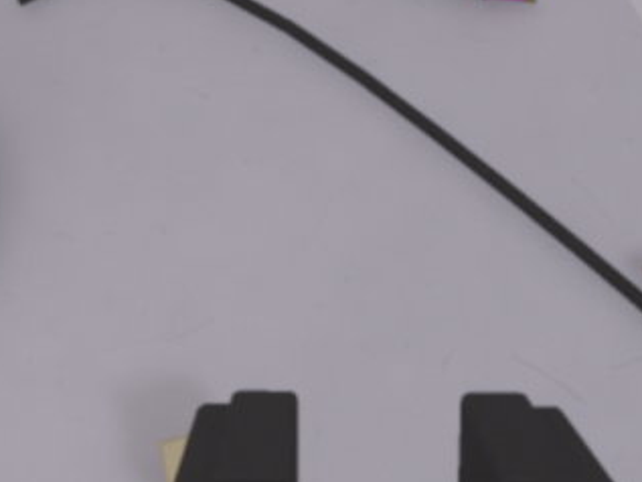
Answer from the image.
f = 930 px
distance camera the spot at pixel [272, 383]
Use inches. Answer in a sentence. The spot at pixel [272, 383] lies at roughly 12.3in from the camera.
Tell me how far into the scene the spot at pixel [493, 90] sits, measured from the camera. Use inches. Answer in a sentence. Along the camera's viewing axis, the spot at pixel [493, 90] is 13.7in out.
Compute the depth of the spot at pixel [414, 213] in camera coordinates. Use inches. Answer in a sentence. The image puts the spot at pixel [414, 213] at a depth of 13.1in.
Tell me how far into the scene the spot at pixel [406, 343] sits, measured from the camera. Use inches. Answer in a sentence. The camera's distance to the spot at pixel [406, 343] comes out to 12.5in.
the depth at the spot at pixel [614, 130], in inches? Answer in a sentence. From where the picture was taken, the spot at pixel [614, 130] is about 13.5in away.
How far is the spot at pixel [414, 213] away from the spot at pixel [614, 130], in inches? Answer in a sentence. The real-world distance between the spot at pixel [414, 213] and the spot at pixel [614, 130] is approximately 3.2in.
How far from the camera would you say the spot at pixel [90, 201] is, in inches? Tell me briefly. The depth of the spot at pixel [90, 201] is 13.1in.
